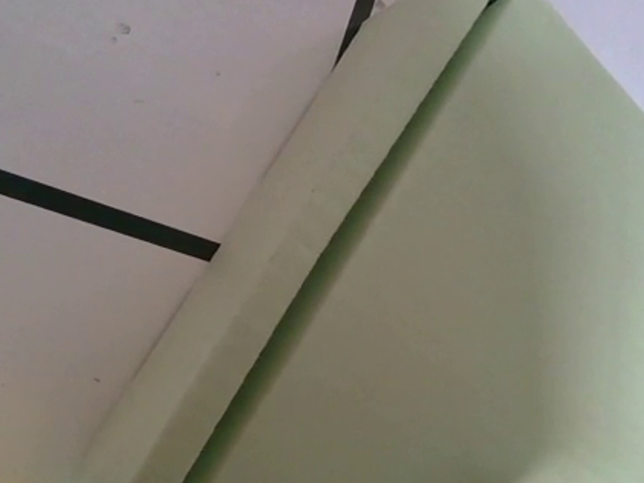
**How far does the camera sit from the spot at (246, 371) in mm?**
~78 millimeters

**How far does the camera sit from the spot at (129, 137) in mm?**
~109 millimeters

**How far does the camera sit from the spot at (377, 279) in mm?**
~83 millimeters

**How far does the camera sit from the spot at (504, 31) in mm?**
~88 millimeters

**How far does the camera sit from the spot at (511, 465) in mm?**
~99 millimeters

